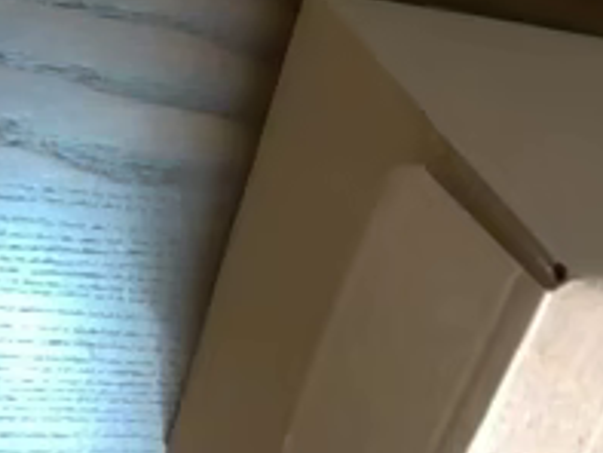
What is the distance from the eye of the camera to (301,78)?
0.20m

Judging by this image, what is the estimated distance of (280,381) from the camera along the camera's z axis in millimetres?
204

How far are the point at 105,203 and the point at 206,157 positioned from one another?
0.03 metres

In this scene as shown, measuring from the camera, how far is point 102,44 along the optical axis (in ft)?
0.65

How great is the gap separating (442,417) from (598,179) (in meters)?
0.04

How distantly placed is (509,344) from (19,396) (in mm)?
148

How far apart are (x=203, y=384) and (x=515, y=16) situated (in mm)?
114

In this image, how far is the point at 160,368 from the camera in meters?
0.25

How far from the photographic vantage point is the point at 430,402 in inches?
5.77

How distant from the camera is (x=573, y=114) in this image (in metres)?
0.18

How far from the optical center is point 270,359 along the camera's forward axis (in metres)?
0.21

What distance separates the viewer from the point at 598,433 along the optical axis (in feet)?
0.48

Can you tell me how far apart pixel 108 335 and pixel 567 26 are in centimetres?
13.1

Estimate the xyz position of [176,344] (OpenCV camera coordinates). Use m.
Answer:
(-0.032, 0.029, 0.249)

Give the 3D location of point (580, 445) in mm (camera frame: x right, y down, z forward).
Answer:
(39, 31, 146)

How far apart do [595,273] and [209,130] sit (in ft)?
0.35

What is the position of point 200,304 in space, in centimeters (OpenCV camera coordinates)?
(-2.5, 1.9, 24.4)

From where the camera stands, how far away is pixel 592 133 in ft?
0.57
